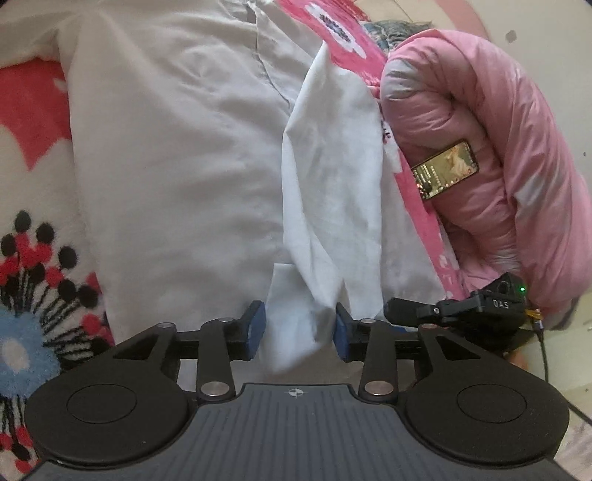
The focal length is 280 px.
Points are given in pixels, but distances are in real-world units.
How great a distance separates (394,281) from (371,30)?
1.120 meters

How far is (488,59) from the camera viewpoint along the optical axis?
32.3cm

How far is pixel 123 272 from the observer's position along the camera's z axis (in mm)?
112

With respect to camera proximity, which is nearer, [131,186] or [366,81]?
[131,186]

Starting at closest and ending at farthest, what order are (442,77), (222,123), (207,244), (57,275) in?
1. (57,275)
2. (207,244)
3. (222,123)
4. (442,77)

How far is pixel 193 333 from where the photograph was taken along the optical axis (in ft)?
0.300

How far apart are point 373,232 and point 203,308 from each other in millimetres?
161

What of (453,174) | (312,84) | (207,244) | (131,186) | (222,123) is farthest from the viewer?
(453,174)

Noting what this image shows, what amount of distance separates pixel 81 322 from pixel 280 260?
0.122m

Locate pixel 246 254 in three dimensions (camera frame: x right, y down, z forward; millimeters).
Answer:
(-29, 5, 164)

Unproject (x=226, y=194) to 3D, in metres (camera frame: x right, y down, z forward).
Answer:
(-0.043, -0.032, 0.166)

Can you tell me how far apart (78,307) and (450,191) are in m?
0.578

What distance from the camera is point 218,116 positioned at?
178 mm

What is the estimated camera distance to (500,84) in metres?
0.329

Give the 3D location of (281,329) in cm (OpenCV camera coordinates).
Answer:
(-0.9, 4.8, 15.4)

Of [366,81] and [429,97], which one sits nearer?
[429,97]

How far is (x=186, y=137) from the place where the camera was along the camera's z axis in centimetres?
15.4

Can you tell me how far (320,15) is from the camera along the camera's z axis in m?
0.552

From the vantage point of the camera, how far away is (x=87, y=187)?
106 millimetres

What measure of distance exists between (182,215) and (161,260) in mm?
28

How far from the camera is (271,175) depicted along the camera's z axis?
198 millimetres

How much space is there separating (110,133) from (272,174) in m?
0.117

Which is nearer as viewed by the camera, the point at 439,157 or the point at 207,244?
the point at 207,244
